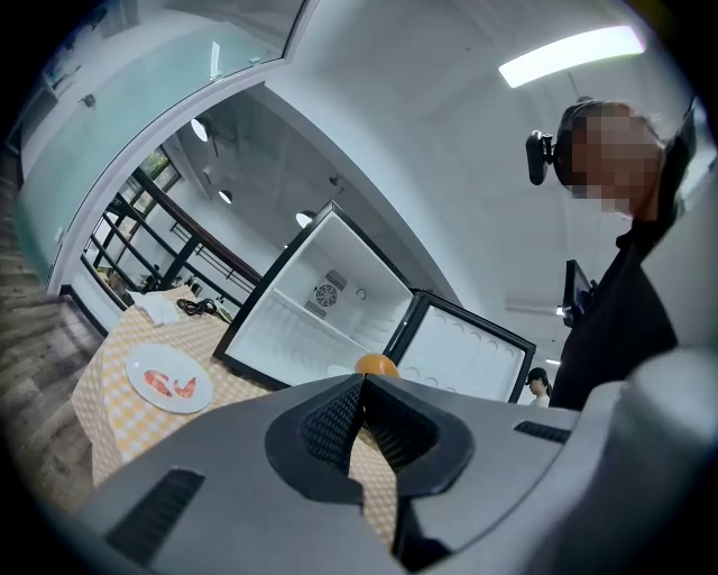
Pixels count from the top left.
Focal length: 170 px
- point (277, 400) camera range: 0.07 meters
- line length point (328, 216) to point (467, 243): 2.51 meters
- more distant of point (467, 243) / point (432, 197): point (467, 243)
- point (487, 295) depth (from camera): 2.71 meters
